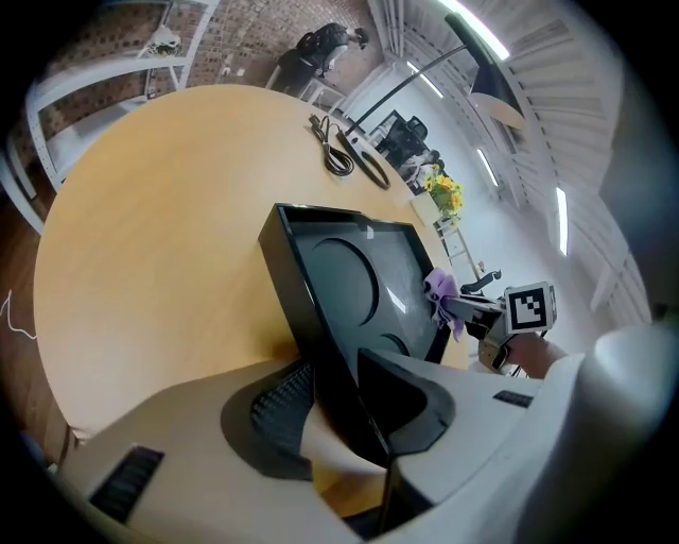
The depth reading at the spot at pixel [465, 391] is 4 cm.
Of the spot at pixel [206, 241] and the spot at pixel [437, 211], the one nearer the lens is the spot at pixel [206, 241].
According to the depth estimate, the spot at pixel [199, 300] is 9 cm from the camera.
